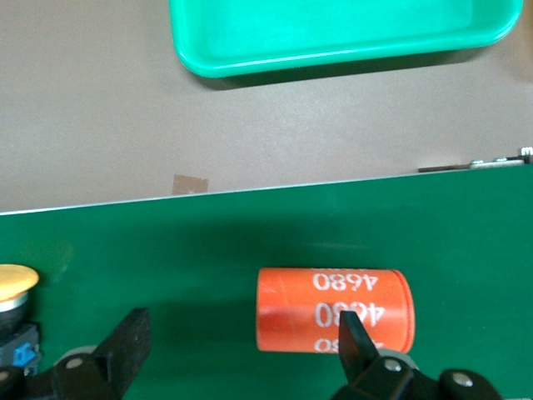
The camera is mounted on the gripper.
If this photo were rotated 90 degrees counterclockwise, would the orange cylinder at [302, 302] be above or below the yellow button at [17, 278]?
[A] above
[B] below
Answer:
[A]
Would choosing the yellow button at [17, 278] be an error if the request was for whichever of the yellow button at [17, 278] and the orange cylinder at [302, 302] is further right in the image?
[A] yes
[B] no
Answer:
[A]
